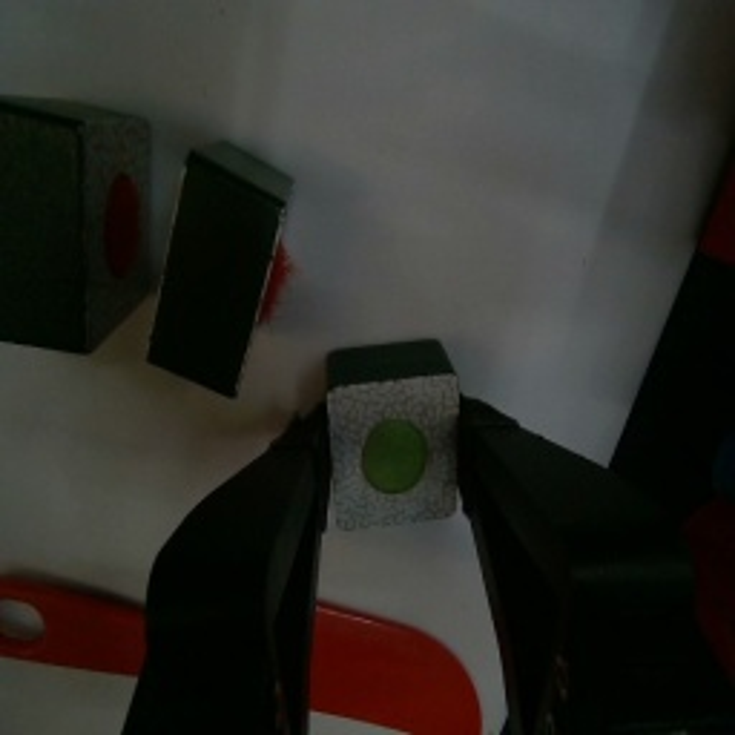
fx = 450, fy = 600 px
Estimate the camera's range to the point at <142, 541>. 15.7 cm
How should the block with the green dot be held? Grip it gently but firmly by its two opposite sides so it doesn't slip.
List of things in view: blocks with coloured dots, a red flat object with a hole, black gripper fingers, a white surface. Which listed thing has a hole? Red flat object.
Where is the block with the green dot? It is between the two black gripper fingers.
